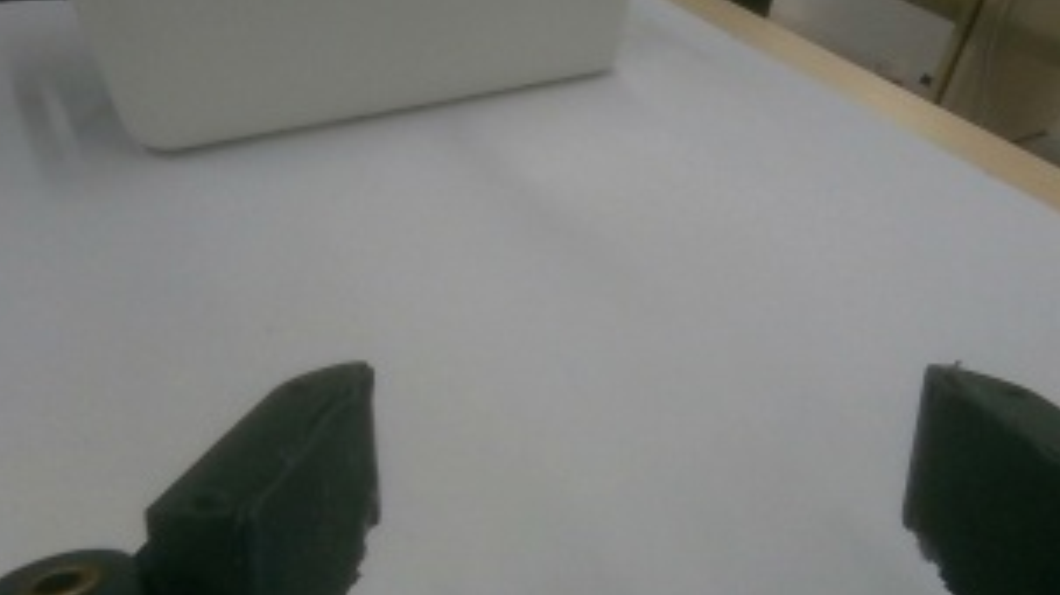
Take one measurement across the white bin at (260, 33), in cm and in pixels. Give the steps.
Actual span ≈ 25.3 cm
Edges: (92, 43), (617, 43)
Span in the image = 617 - 92 = 525 px
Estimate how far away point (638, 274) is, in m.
0.302
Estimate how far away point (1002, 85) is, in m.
1.739
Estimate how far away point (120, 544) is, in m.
0.197
